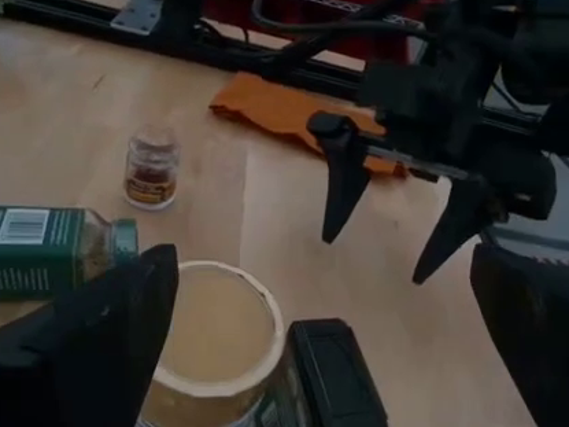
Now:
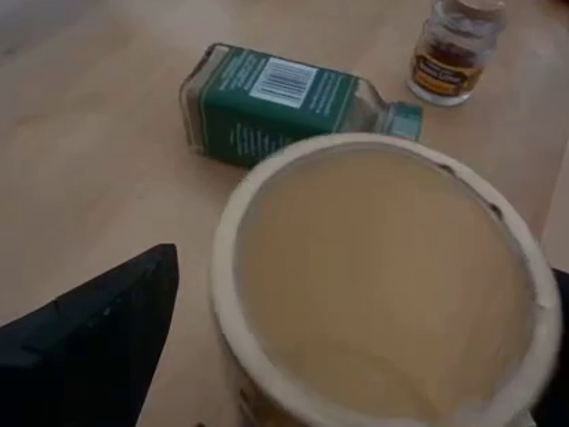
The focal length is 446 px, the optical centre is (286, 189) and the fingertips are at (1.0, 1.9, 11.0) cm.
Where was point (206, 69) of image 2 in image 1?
out of view
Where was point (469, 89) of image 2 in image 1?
[171, 195]
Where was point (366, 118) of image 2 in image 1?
[96, 236]
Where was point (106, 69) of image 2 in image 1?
out of view
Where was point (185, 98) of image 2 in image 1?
out of view
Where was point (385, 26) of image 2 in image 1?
[98, 156]
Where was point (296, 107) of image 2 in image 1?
[39, 243]
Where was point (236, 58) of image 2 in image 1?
out of view
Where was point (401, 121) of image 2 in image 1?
[121, 232]
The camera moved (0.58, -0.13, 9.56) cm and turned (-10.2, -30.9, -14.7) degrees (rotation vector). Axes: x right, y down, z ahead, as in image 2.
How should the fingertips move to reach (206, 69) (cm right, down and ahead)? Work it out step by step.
Match in image 1: out of view, so can't triangulate
Estimated depth ≈ 20.4 cm
Right of the camera = (x − centre x) × depth ÷ focal length = (206 − 286) × 20.4 ÷ 446 = -3.7 cm
Down from the camera = (y − centre y) × depth ÷ focal length = (69 − 189) × 20.4 ÷ 446 = -5.5 cm
Offset = (right, down, depth) − fingertips = (-3.7, -5.5, 20.4) − (1.0, 1.9, 11.0) = (-4.7, -7.4, 9.4) cm
Between the fingers? no
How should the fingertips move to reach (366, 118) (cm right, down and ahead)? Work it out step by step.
Match in image 1: (96, 236)
Lens distortion: small
Corrected for the turn = (96, 236) rotated by (10.2, 30.9, 14.7) degrees = (350, 139)
Parallax in y = 139 − 118 = 21 px
Pixels from centre = 139 − 189 = -50 px
Depth = (focal length × move down − pixels from centre × move ahead) ÷ parallax = (446 × (-0.13) − (-50) × 9.56) ÷ 21 = (-57.98 − (-478)) ÷ 21 = 420.02 ÷ 21 = 20.0 cm
Right of the camera = (x − centre x) × depth ÷ focal length = (366 − 286) × 20.0 ÷ 446 = 3.6 cm
Down from the camera = (y − centre y) × depth ÷ focal length = (118 − 189) × 20.0 ÷ 446 = -3.2 cm
Offset = (right, down, depth) − fingertips = (3.6, -3.2, 20.0) − (1.0, 1.9, 11.0) = (2.6, -5.1, 9.0) cm
Between the fingers? no
